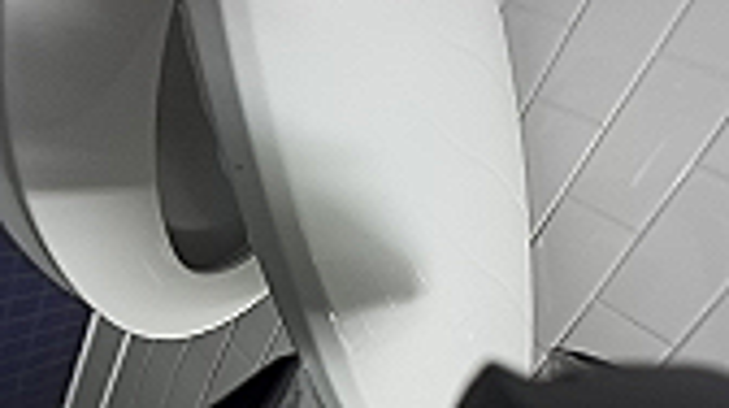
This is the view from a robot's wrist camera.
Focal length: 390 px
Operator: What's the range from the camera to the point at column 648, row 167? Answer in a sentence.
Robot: It's roughly 386 millimeters from the lens.
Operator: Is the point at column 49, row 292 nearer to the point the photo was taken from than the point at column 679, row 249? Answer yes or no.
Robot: no
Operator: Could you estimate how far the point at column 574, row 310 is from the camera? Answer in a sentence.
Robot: The camera is 418 millimeters from the point at column 574, row 310.
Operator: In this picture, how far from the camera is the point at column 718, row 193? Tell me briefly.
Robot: About 366 millimeters from the camera.
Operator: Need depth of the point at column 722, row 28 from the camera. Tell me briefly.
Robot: Somewhere near 348 millimeters.
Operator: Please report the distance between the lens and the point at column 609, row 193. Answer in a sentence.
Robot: It's 400 millimeters away.
